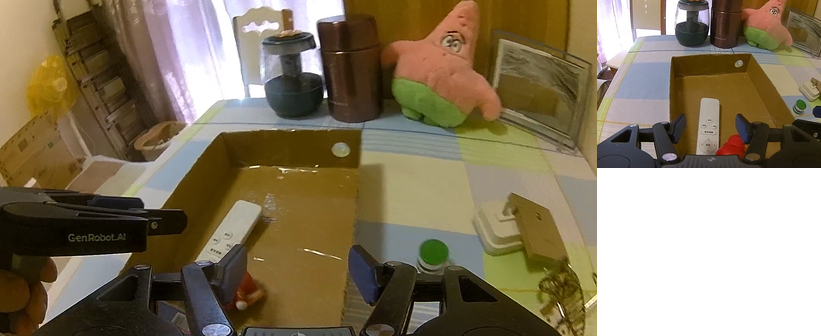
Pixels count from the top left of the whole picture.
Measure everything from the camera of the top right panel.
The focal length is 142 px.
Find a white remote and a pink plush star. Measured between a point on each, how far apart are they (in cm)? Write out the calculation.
White remote: at (709, 125), depth ≈ 25.8 cm
Pink plush star: at (768, 23), depth ≈ 44.7 cm
Offset in the image plane ≈ 35.6 cm
Depth offset = 44.7 − 25.8 = 18.9 cm
Distance = √(offset in the image plane² + depth offset²) = √(35.6² + 18.9²) = 40.3 cm
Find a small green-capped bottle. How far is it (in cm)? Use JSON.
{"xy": [799, 106], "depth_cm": 28.7}
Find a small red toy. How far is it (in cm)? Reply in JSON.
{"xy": [731, 148], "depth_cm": 20.5}
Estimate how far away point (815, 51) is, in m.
0.523
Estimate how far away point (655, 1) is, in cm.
92.5
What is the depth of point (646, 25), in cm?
107.2
